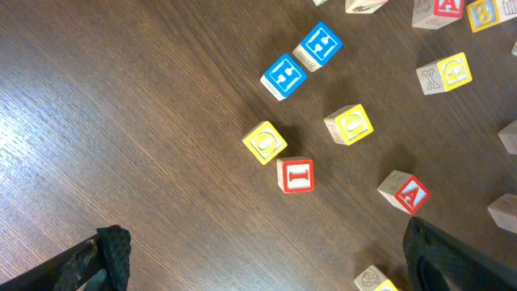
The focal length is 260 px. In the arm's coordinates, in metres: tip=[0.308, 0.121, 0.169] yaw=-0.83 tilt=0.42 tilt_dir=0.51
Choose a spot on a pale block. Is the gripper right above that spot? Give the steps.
Pale block: pixel (503, 207)
Where the gripper would land: (240, 169)
Offset right in the image ≈ 0.297 m
Offset up in the image ≈ -0.043 m
Image right, in the arm's axes = (cos(yaw), sin(yaw)) = (cos(-0.83), sin(-0.83)) = (0.675, -0.738)
Image up, in the arm's axes = (-sin(yaw), cos(yaw)) = (0.738, 0.675)
Move = offset right × image right + offset up × image up = 0.297 × (0.675, -0.738) + (-0.043) × (0.738, 0.675) = (0.169, -0.248) m
New position = tip + move = (0.308, 0.121) + (0.169, -0.248) = (0.477, -0.127) m
Length of the move = √(0.169² + (-0.248)²) = 0.300 m
Lined up (within 0.02 m)? 0.300 ≥ 0.02, so no
